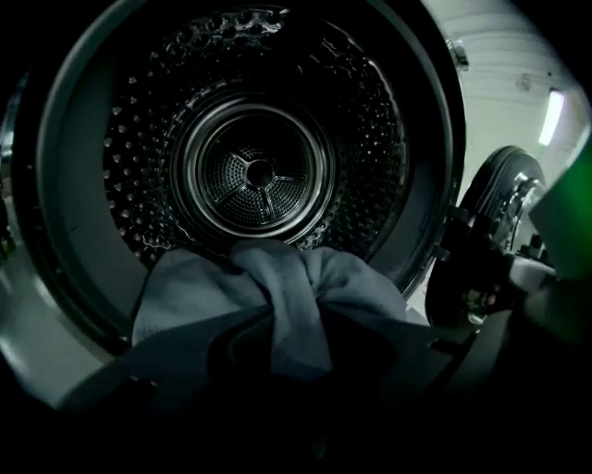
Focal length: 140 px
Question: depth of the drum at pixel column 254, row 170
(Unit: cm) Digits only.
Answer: 45.0

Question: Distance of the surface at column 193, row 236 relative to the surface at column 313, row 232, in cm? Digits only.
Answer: 45.0

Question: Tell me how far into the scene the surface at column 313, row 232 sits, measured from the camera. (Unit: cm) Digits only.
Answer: 57.9

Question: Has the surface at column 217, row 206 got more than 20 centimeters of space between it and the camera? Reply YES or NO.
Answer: YES

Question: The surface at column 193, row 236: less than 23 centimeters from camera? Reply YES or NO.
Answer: NO

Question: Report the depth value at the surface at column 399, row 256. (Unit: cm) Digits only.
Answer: 20.4

